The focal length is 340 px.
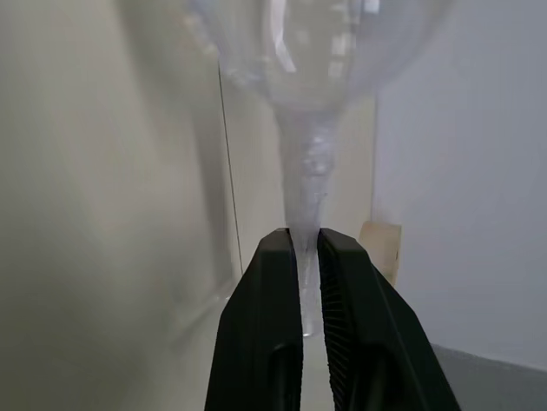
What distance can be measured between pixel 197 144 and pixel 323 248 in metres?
0.062

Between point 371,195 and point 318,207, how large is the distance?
1.601ft

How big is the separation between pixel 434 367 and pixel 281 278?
3.2 centimetres

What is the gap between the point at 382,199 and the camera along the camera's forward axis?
1.911ft

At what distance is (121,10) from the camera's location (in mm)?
90

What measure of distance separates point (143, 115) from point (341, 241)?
0.066 metres

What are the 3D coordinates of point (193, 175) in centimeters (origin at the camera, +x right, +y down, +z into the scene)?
(-2.8, -1.1, 12.0)

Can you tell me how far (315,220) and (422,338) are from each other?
44 millimetres

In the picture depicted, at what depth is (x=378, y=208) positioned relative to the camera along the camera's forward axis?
592 millimetres

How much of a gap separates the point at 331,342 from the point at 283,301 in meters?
0.016

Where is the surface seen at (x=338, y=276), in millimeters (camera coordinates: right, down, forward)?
(13, 15, 71)

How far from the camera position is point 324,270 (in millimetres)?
81

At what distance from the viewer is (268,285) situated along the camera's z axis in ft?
0.226

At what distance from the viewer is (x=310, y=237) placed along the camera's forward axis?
93mm

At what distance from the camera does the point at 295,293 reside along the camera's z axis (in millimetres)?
68

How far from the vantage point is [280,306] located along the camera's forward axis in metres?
0.065

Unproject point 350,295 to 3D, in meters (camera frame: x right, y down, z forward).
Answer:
(0.015, 0.017, 0.065)

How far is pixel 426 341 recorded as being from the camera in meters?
0.062
